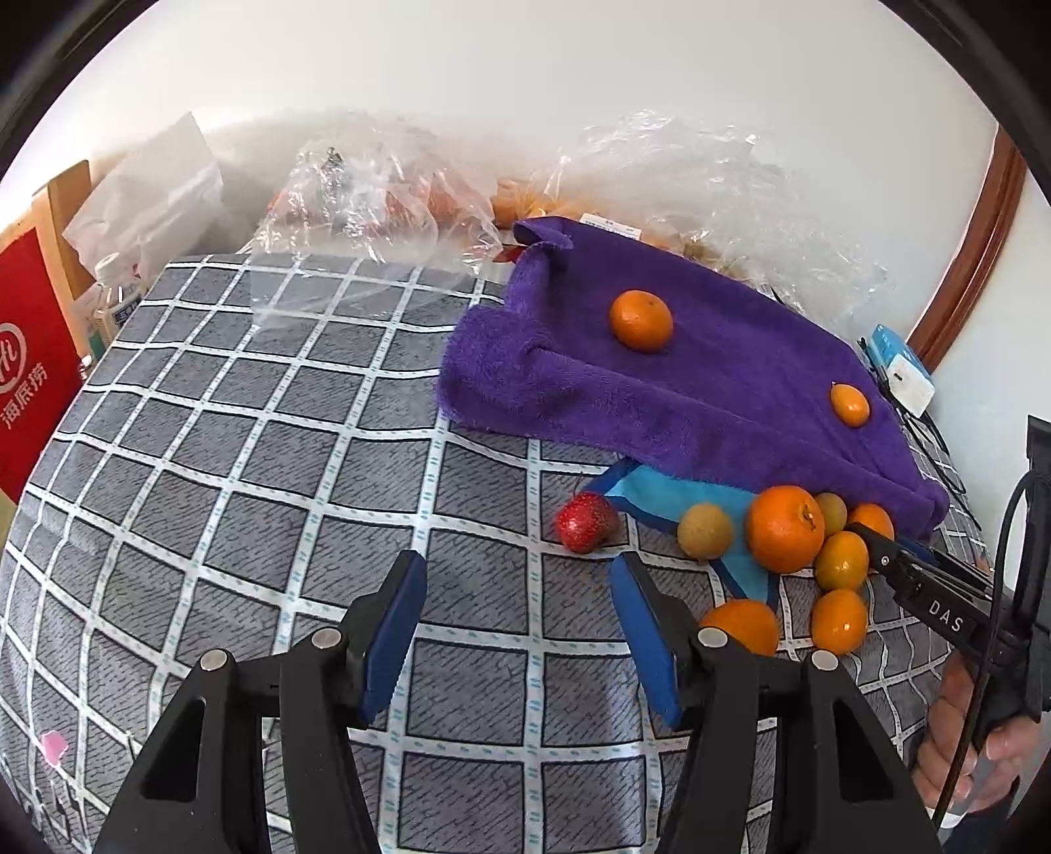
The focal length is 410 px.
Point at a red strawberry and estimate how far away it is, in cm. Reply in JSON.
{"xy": [585, 520], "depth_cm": 14.3}
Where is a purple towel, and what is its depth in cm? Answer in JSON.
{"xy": [658, 413], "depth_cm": 16.7}
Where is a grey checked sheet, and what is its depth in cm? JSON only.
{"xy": [228, 485], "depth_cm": 13.3}
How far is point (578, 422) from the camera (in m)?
0.177
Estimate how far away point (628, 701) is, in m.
0.116
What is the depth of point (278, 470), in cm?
14.3
